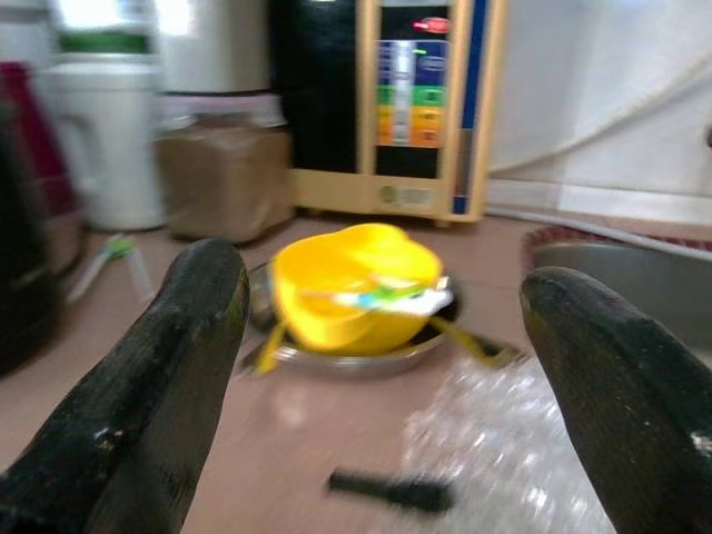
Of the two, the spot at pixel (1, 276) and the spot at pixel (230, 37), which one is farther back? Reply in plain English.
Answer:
The spot at pixel (230, 37), by depth.
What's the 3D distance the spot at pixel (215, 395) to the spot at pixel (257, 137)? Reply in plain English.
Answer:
~381 mm
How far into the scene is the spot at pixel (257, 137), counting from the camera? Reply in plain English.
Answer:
Estimated at 426 mm.
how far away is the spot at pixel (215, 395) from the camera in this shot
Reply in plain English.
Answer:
It's roughly 81 mm from the lens.
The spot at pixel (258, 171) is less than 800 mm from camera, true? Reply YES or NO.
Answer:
YES
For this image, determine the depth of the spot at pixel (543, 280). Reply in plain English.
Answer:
Around 98 mm.
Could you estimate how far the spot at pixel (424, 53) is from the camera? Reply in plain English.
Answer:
430 mm, roughly.
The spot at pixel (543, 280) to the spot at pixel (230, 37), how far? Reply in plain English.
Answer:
Somewhere around 415 mm.
